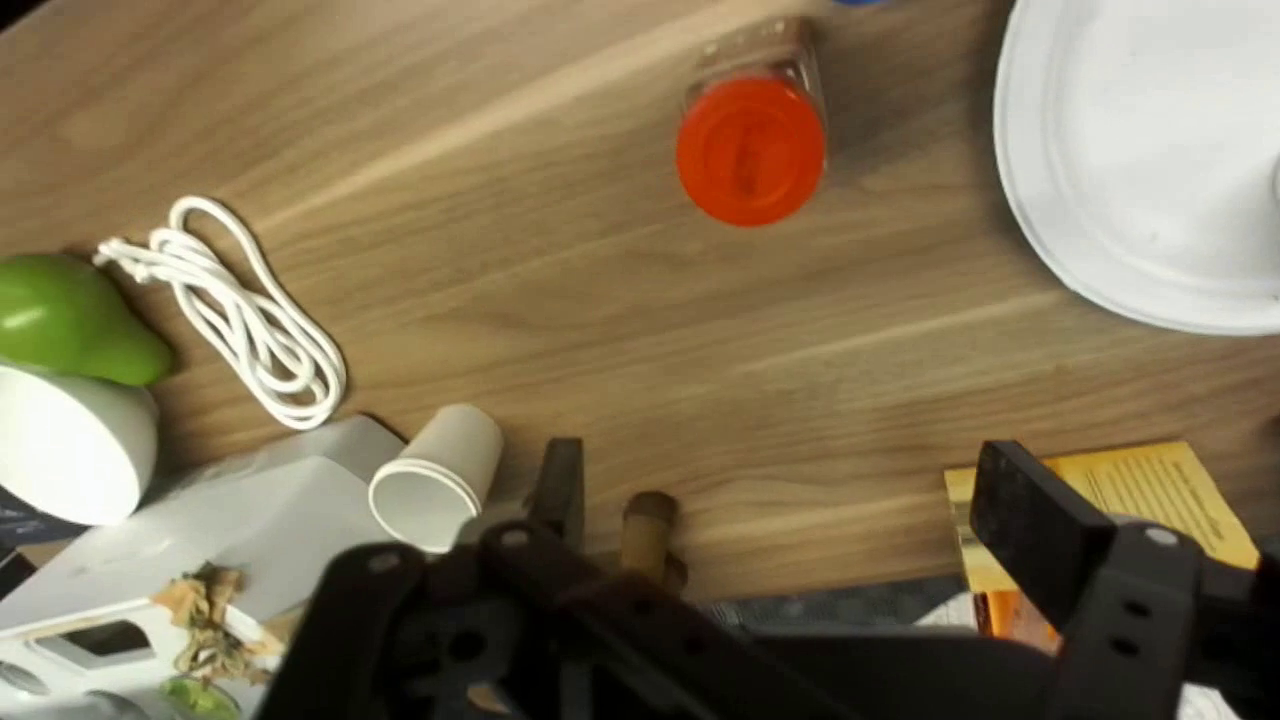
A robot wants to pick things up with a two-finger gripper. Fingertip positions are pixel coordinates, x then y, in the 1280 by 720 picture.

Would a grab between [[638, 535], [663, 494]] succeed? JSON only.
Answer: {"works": true}

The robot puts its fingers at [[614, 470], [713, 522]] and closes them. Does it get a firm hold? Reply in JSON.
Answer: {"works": false, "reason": "slips"}

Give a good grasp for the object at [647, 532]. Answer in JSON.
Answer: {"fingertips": [[601, 488], [699, 538]]}

